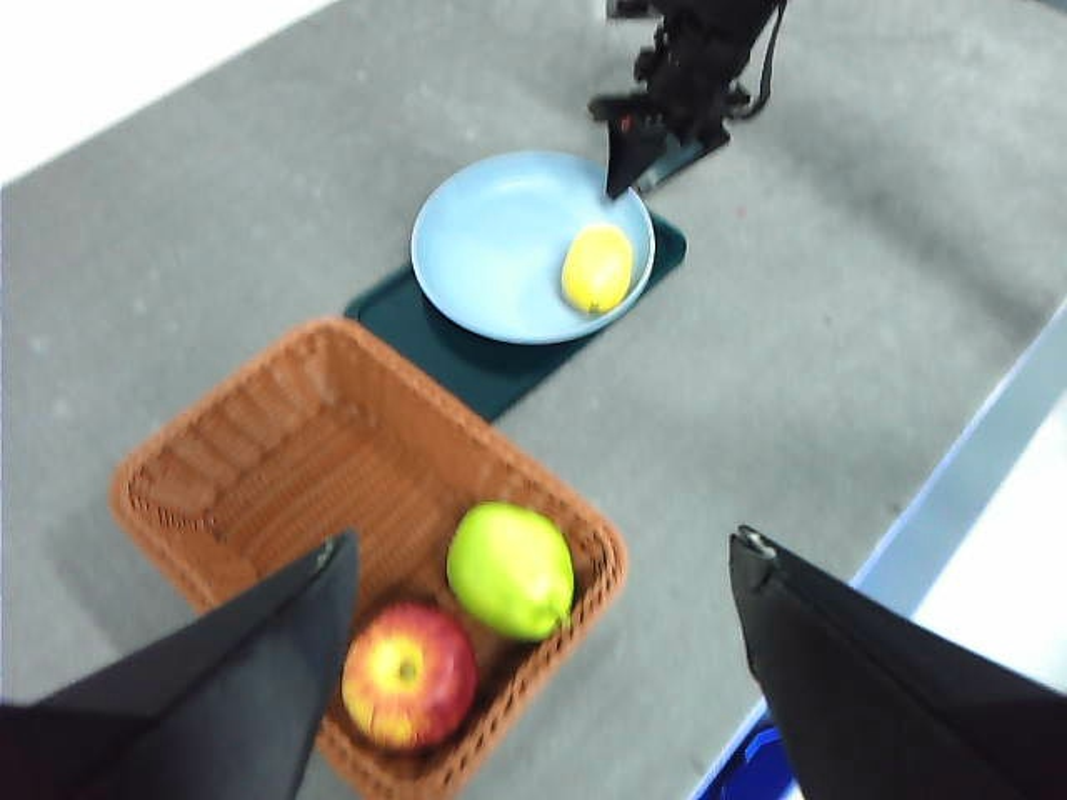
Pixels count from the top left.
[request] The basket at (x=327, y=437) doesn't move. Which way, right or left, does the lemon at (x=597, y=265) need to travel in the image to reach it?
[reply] left
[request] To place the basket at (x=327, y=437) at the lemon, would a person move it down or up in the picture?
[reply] up
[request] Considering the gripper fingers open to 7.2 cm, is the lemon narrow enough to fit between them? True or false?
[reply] true
